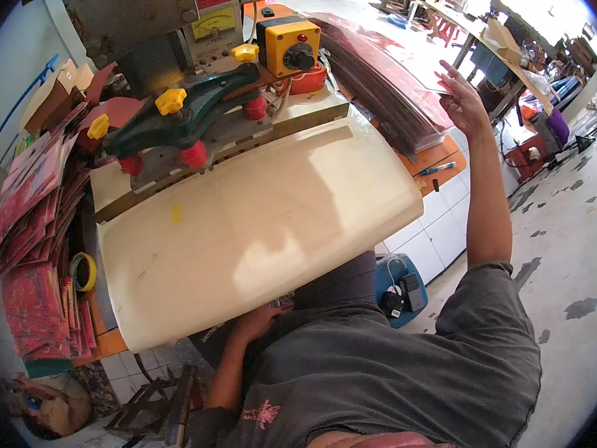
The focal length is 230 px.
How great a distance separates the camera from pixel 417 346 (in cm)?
23.2

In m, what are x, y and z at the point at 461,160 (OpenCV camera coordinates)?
(0.435, -0.166, 0.479)

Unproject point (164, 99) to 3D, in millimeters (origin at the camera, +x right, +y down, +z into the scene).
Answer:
(-144, -132, 189)

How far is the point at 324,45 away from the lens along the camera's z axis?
1.655ft

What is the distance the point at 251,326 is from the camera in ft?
1.608

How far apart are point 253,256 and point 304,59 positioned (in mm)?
317

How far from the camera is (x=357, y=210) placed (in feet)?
1.343

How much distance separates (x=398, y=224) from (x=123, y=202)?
0.538 m

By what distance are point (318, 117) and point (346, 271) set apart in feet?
1.225

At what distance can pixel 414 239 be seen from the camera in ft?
4.218

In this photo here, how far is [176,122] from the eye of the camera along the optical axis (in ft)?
0.772

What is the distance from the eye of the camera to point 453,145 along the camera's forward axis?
0.496m

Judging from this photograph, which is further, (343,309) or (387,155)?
(343,309)

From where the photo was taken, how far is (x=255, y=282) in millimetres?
369

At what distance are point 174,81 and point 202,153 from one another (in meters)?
0.111

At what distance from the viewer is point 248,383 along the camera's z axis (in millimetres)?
371

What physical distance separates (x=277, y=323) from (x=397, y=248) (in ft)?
3.273

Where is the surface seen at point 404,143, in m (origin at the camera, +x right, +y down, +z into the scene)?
(0.247, -0.186, 0.471)

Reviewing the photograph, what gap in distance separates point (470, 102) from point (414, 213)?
0.851 ft
